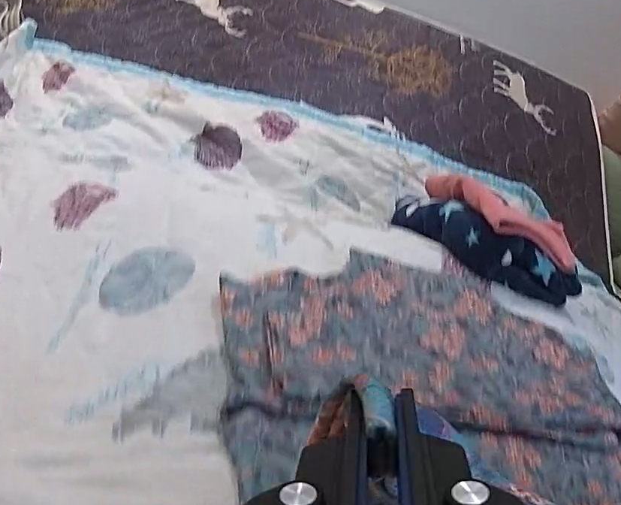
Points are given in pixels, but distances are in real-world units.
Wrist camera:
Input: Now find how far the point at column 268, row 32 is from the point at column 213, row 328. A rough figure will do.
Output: 99 cm
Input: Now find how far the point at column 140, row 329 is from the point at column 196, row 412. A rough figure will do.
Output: 12 cm
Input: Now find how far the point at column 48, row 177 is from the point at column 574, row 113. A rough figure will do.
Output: 150 cm
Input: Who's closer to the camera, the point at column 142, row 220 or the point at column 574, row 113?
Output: the point at column 142, row 220
